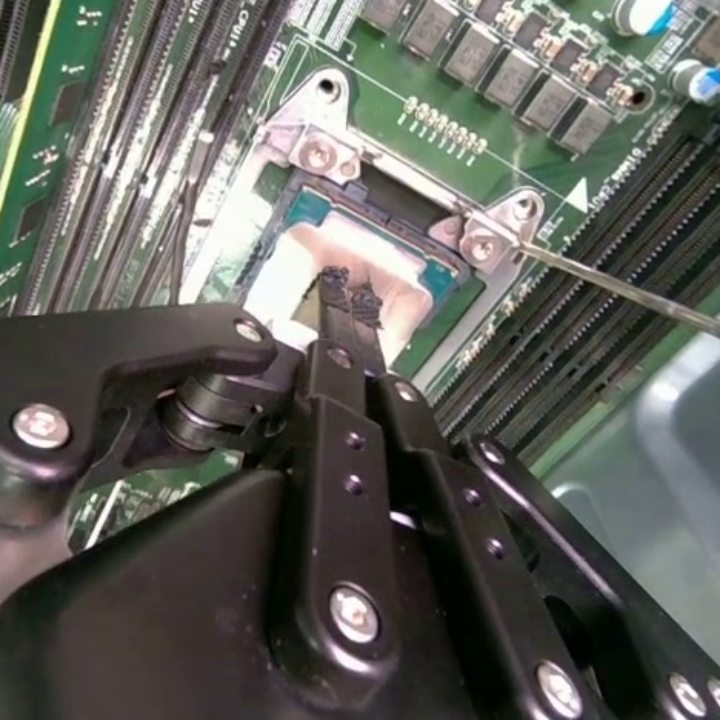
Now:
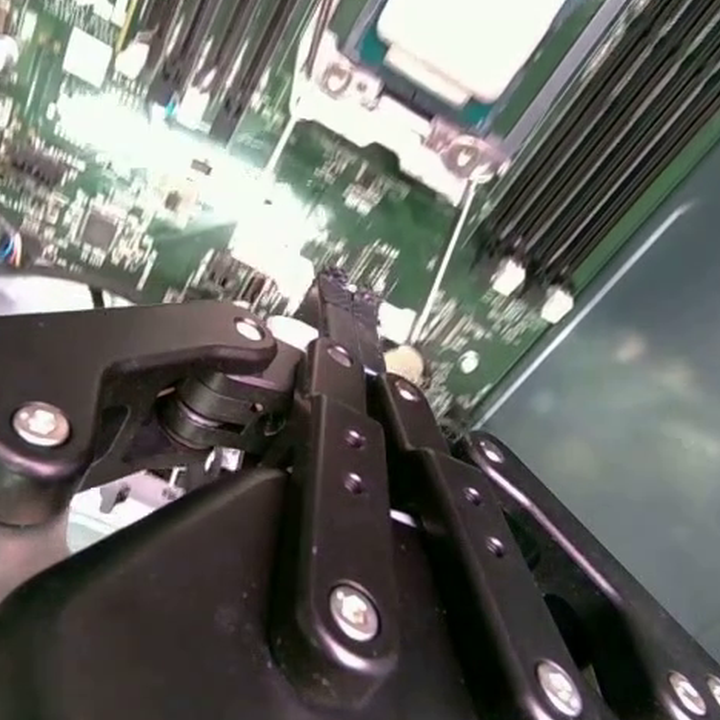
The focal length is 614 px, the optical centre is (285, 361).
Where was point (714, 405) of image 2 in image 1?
hidden
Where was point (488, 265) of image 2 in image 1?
hidden
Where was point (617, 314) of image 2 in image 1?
hidden
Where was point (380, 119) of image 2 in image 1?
hidden
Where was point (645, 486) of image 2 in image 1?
hidden
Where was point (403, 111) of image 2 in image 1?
hidden
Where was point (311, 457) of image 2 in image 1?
on the gripper
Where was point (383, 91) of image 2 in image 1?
hidden
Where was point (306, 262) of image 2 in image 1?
hidden
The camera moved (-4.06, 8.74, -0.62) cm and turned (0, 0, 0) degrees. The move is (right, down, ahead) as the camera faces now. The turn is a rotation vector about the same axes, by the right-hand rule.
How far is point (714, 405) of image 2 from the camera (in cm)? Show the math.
Same point in image 1: hidden, so can't triangulate
Estimated depth ≈ 22.2 cm
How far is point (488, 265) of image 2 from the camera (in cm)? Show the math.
Same point in image 1: hidden, so can't triangulate
Estimated depth ≈ 19.9 cm
